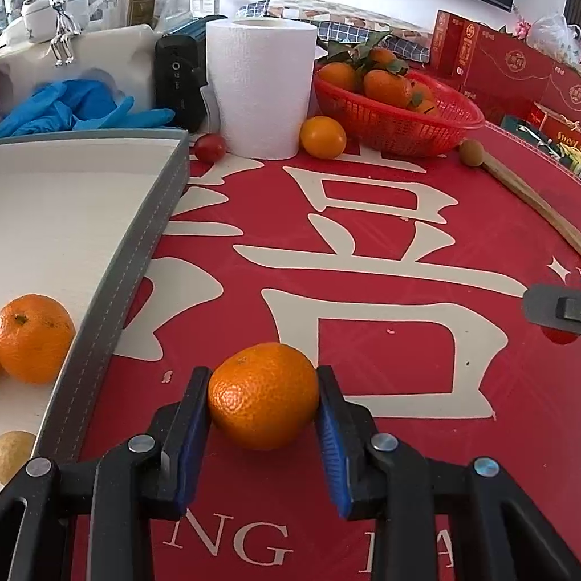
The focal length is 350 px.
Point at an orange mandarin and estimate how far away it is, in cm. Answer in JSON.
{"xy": [264, 394], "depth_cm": 9.4}
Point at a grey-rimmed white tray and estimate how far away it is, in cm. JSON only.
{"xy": [133, 265], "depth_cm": 14.9}
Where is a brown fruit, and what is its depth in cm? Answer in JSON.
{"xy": [471, 153], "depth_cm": 25.5}
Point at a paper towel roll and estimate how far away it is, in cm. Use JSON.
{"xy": [261, 85], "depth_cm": 20.2}
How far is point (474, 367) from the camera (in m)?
0.142
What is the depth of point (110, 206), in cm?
19.9
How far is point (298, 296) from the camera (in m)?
0.165
